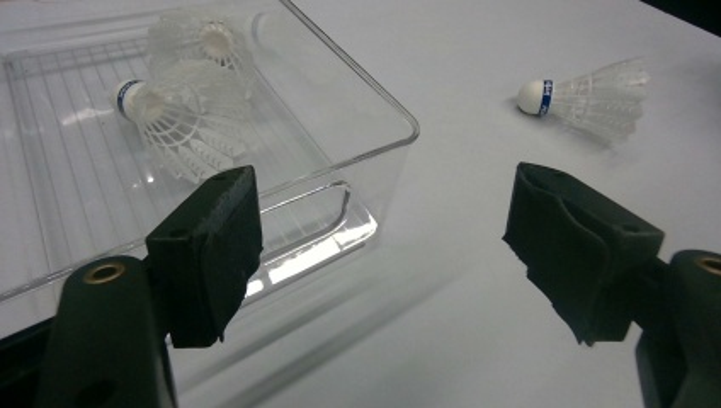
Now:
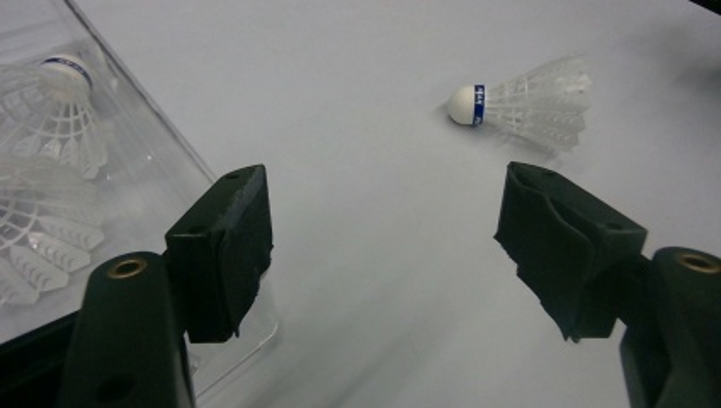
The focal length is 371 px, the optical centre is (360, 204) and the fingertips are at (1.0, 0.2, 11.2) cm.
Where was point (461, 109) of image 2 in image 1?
[530, 100]
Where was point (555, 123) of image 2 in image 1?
[614, 112]
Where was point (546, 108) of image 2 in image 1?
[607, 99]
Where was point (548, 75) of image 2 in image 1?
[611, 72]
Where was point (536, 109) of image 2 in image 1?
[598, 100]
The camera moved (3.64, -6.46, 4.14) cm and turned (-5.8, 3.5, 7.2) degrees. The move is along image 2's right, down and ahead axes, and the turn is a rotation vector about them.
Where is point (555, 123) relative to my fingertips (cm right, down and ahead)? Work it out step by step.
Match in image 1: (614, 112)
Lens distortion: small
With the camera's turn undone = (614, 112) rotated by (5.8, -3.5, -7.2) degrees = (574, 45)
Parallax in y = 45 - 123 = -78 px
Pixels from centre = 45 - 204 = -159 px
Depth = (focal length * move down - pixels from centre * move ahead) / parallax = (371 * (-6.46) - (-159) * 4.14) / (-78) = (-2396.66 - (-658.26)) / (-78) = -1738.4 / (-78) = 22.3 cm
Right of the camera = (x - centre x) * depth / focal length = (555 - 360) * 22.3 / 371 = 11.7 cm
Down from the camera = (y - centre y) * depth / focal length = (123 - 204) * 22.3 / 371 = -4.9 cm
Offset = (right, down, depth) - fingertips = (11.7, -4.9, 22.3) - (1.0, 0.2, 11.2) = (10.7, -5.1, 11.1) cm
Between the fingers? no
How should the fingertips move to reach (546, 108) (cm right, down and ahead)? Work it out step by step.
Match in image 1: (607, 99)
Lens distortion: small
With the camera's turn undone = (607, 99) rotated by (5.8, -3.5, -7.2) degrees = (567, 33)
Parallax in y = 33 - 108 = -75 px
Pixels from centre = 33 - 204 = -171 px
Depth = (focal length * move down - pixels from centre * move ahead) / parallax = (371 * (-6.46) - (-171) * 4.14) / (-75) = (-2396.66 - (-707.94)) / (-75) = -1688.72 / (-75) = 22.5 cm
Right of the camera = (x - centre x) * depth / focal length = (546 - 360) * 22.5 / 371 = 11.3 cm
Down from the camera = (y - centre y) * depth / focal length = (108 - 204) * 22.5 / 371 = -5.8 cm
Offset = (right, down, depth) - fingertips = (11.3, -5.8, 22.5) - (1.0, 0.2, 11.2) = (10.3, -6.0, 11.3) cm
Between the fingers? no
